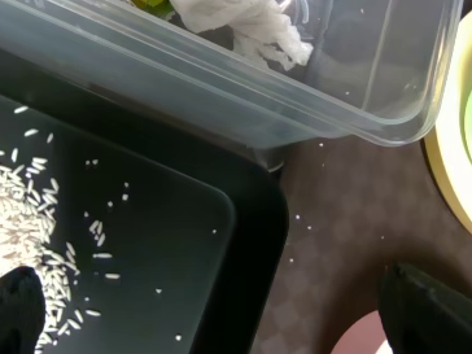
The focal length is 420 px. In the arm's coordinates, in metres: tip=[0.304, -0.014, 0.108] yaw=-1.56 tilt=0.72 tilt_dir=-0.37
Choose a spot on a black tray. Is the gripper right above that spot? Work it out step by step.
Black tray: at (167, 230)
Spot straight below the gripper: (130, 252)
Offset right in the picture ≈ 0.018 m
Offset up in the picture ≈ 0.011 m
Picture right, in the arm's axes = (cos(yaw), sin(yaw)) = (cos(-1.56), sin(-1.56)) = (0.011, -1.000)
Picture up, in the arm's axes = (-sin(yaw), cos(yaw)) = (1.000, 0.011)
Move = offset right × picture right + offset up × picture up = 0.018 × (0.011, -1.000) + 0.011 × (1.000, 0.011) = (0.011, -0.018) m
New position = tip + move = (0.304, -0.014) + (0.011, -0.018) = (0.315, -0.032) m
Distance to move = √(0.011² + (-0.018)²) = 0.021 m
Lined up (within 0.02 m)? 0.021 ≥ 0.02, so no
